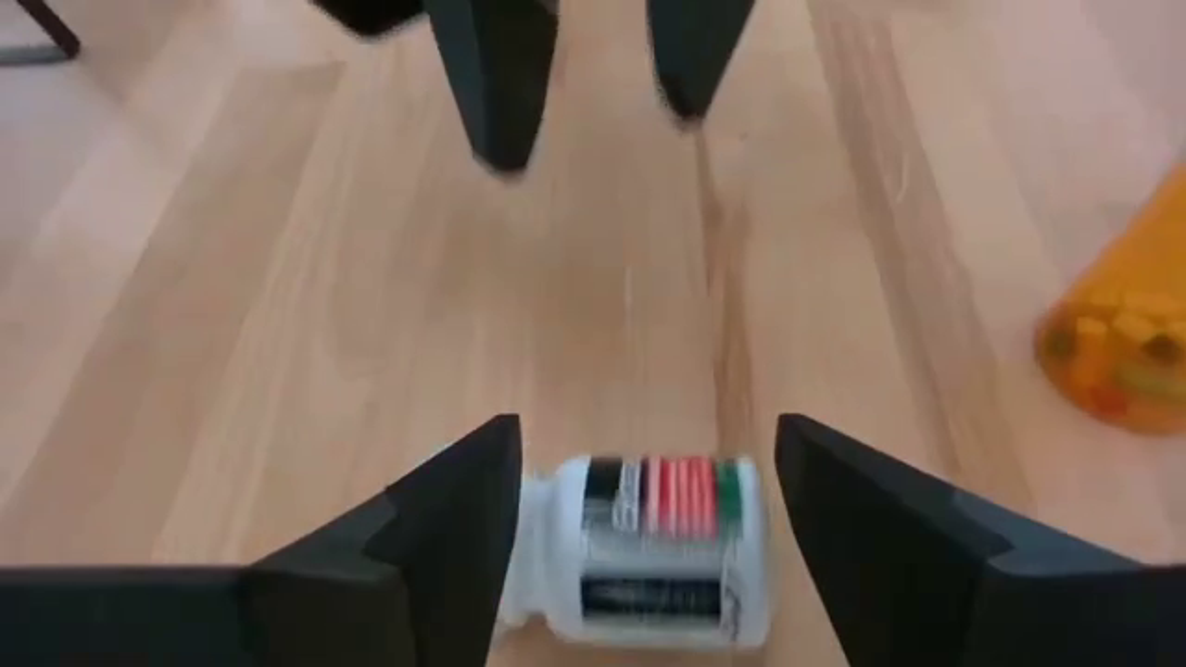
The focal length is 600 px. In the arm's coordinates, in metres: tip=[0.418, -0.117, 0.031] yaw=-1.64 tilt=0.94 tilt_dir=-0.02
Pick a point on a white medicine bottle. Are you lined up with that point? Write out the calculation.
White medicine bottle: at (653, 543)
Spot straight below the gripper: (653, 458)
Gap right in the image ≈ -0.002 m
Gap up in the image ≈ -0.016 m
Image right, in the arm's axes = (cos(yaw), sin(yaw)) = (cos(-1.64), sin(-1.64)) = (-0.069, -0.998)
Image up, in the arm's axes = (-sin(yaw), cos(yaw)) = (0.998, -0.069)
Move = gap right × image right + gap up × image up = -0.002 × (-0.069, -0.998) + (-0.016) × (0.998, -0.069) = (-0.016, 0.003) m
Target = tip + move = (0.418, -0.117) + (-0.016, 0.003) = (0.402, -0.114) m
Length of the move = √((-0.016)² + 0.003²) = 0.016 m
Lined up (within 0.02 m)? 0.016 < 0.02, so yes
